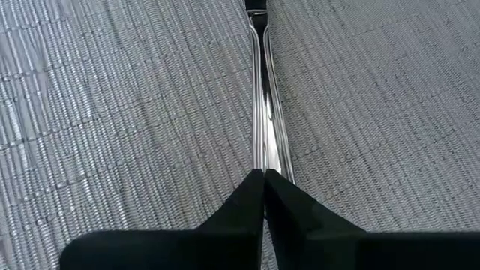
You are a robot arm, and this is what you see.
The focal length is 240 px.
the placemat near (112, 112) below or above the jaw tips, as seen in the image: above
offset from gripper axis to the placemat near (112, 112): left: 70 mm; up: 28 mm
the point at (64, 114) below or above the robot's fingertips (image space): above
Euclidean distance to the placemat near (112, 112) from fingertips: 76 mm
